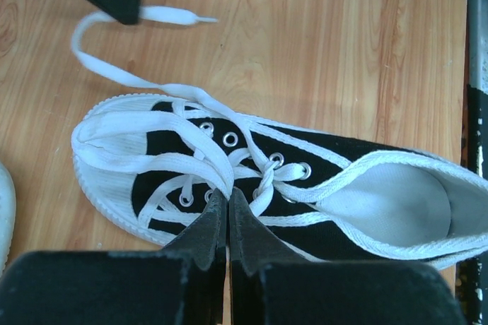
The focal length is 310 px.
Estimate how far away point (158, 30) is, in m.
0.238
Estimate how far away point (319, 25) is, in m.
0.246
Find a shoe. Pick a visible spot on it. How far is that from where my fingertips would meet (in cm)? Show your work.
Where the fingertips would meet: pixel (229, 194), depth ≈ 14.9 cm
Shoe: pixel (356, 198), depth ≈ 18.4 cm
Ahead = object depth − fingertip depth = 18.4 − 14.9 = 3.5 cm
Right of the fingertips ≈ 7.7 cm
Down from the fingertips ≈ 0.7 cm
Distance = √(ahead² + right² + down²) = √(3.5² + 7.7² + 0.7²) = 8.5 cm
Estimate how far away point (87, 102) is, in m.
0.226
